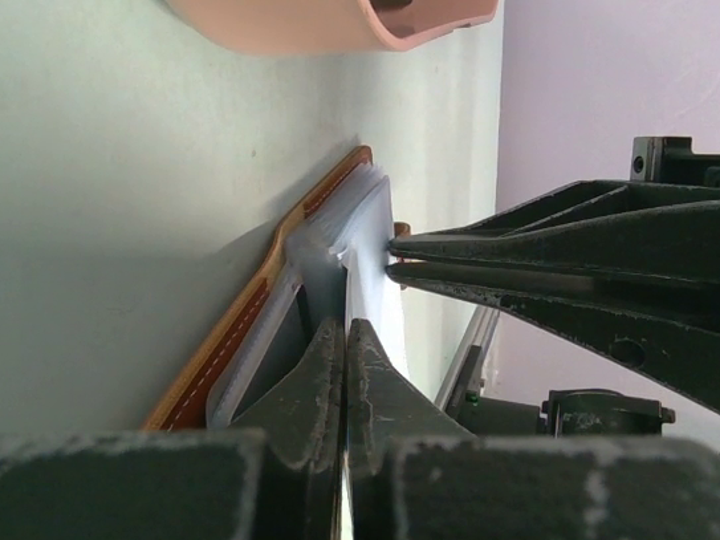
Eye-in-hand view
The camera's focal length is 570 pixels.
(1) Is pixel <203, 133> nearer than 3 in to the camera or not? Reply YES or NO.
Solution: NO.
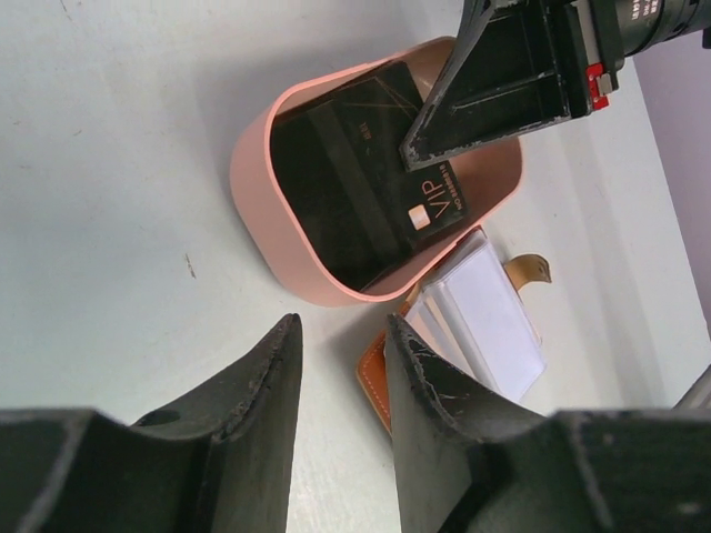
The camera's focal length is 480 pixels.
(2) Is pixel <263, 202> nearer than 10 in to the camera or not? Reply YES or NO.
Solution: YES.
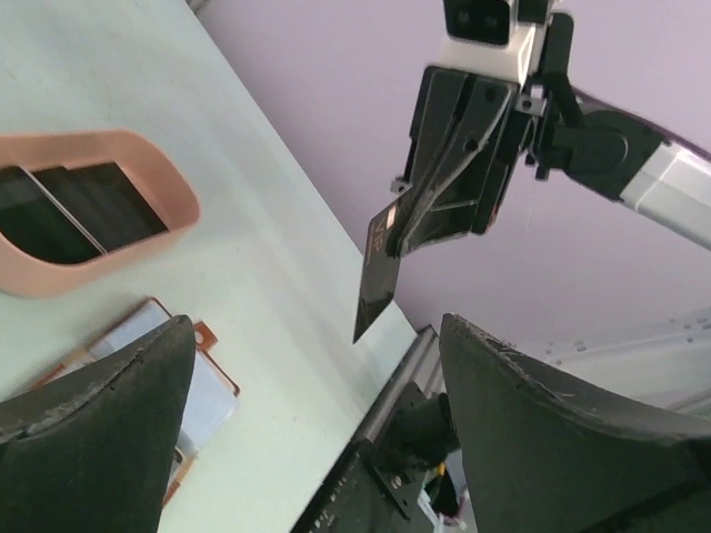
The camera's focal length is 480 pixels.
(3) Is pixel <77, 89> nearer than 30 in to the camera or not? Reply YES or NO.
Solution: YES.
